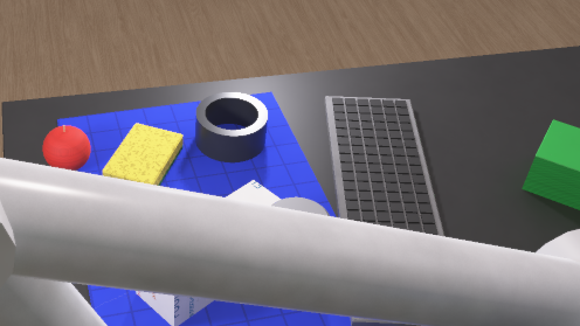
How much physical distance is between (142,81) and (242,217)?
226.2 cm

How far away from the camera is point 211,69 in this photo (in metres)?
2.741

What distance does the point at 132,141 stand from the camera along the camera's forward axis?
43.20 inches

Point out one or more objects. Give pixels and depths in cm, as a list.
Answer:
- sponge [145,155]: 107.7 cm

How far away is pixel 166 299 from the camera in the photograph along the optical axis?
87.2 cm

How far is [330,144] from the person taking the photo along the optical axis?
1160mm

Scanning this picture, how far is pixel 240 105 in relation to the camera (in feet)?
3.821

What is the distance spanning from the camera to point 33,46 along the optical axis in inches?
108.57

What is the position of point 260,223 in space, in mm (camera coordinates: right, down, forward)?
(-17, 35, 466)

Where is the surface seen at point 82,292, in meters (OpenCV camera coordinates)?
(-0.245, 0.153, 0.918)

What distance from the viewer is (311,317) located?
926 millimetres

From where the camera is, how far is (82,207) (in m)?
0.412
